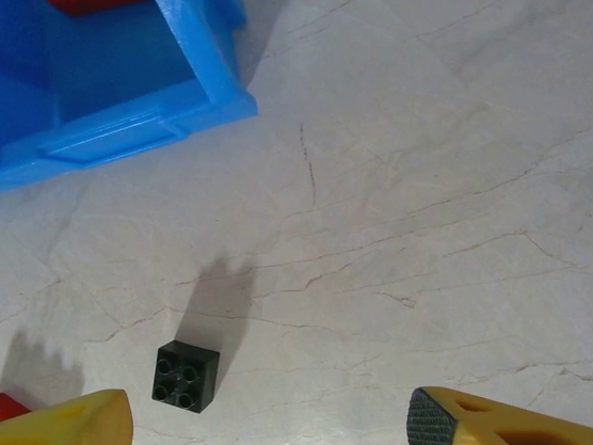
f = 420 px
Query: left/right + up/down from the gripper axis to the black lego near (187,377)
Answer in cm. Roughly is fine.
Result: left by 5 cm, then down by 10 cm
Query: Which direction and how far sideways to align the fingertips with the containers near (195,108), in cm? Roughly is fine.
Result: left by 3 cm
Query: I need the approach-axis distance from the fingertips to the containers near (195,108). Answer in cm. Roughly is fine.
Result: 13 cm
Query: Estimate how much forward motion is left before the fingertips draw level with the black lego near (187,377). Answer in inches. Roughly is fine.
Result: 4 in
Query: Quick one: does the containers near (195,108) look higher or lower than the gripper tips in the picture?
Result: higher
